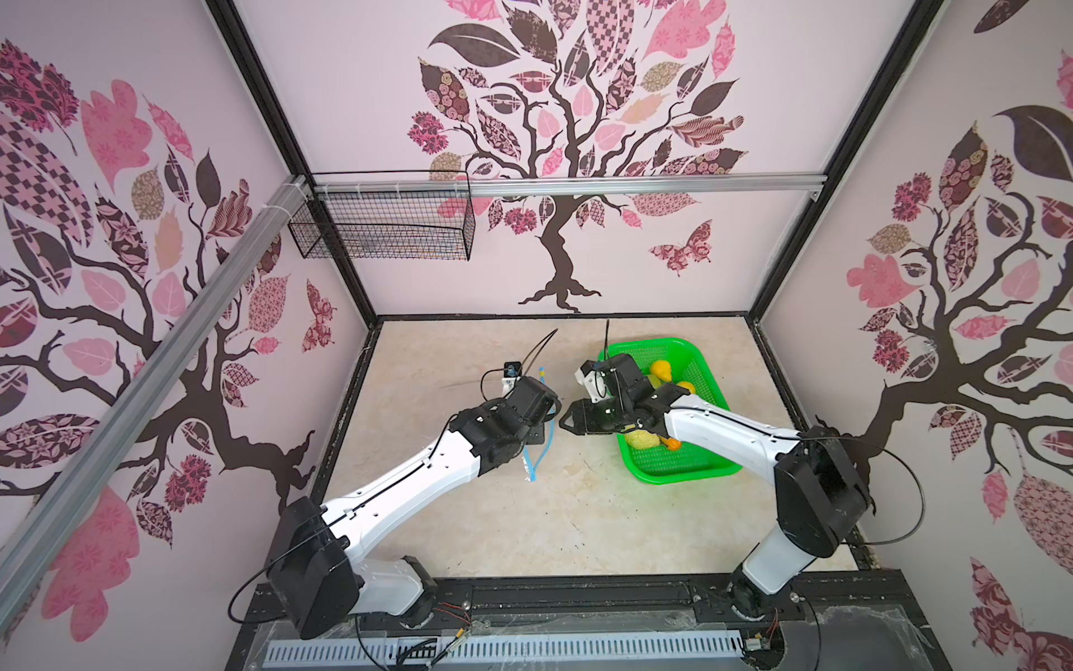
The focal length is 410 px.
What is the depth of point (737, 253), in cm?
113.9
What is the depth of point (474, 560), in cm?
82.0
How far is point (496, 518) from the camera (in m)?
0.88
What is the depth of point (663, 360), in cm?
105.6
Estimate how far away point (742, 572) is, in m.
0.66
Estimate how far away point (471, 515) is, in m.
0.88
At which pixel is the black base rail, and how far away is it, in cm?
(878, 628), 72.9 cm
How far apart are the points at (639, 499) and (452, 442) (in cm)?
53.1
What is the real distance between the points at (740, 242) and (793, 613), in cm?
86.9
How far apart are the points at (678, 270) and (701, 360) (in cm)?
30.9
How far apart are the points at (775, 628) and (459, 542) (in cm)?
61.4
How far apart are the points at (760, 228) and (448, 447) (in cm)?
101.1
